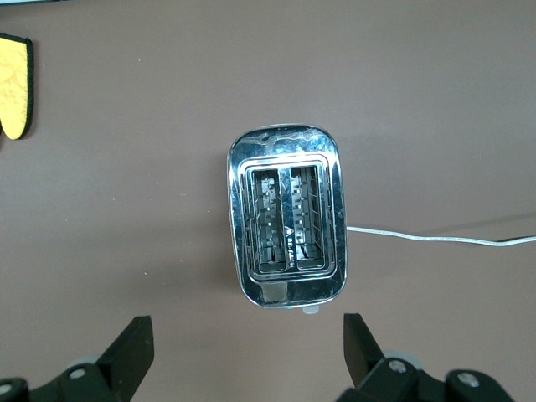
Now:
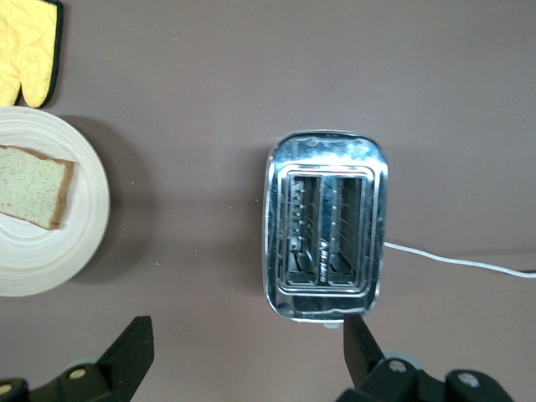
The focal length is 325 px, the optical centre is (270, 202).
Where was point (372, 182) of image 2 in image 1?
[326, 168]
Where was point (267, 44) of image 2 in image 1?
[225, 55]
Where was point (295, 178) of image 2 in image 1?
[256, 174]
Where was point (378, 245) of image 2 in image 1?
[339, 227]
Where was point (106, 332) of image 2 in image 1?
[104, 345]
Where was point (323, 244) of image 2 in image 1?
[288, 232]
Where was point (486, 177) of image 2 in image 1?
[449, 154]
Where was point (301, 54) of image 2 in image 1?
[258, 59]
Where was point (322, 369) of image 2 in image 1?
[315, 359]
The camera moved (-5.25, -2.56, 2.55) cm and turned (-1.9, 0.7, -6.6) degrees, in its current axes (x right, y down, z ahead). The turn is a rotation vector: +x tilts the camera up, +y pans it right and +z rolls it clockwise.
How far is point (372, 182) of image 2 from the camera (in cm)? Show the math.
In image 1: (326, 168)
Lens distortion: small
Corrected for the turn = (326, 168) rotated by (1.9, -0.7, 6.6) degrees = (326, 164)
Disparity in x = 326 - 372 = -46 px
Pixels from centre = 326 - 270 = 56 px
Depth = (focal length * move right - pixels from centre * move ahead) / disparity = (325 * (-5.25) - 56 * 2.55) / (-46) = (-1706.25 - 142.8) / (-46) = -1849.05 / (-46) = 40.2 cm
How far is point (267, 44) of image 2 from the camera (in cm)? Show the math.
In image 1: (225, 55)
Lens distortion: small
Corrected for the turn = (225, 55) rotated by (1.9, -0.7, 6.6) degrees = (238, 37)
Disparity in x = 238 - 267 = -29 px
Pixels from centre = 238 - 270 = -32 px
Depth = (focal length * move right - pixels from centre * move ahead) / disparity = (325 * (-5.25) - (-32) * 2.55) / (-29) = (-1706.25 - (-81.6)) / (-29) = -1624.65 / (-29) = 56.0 cm
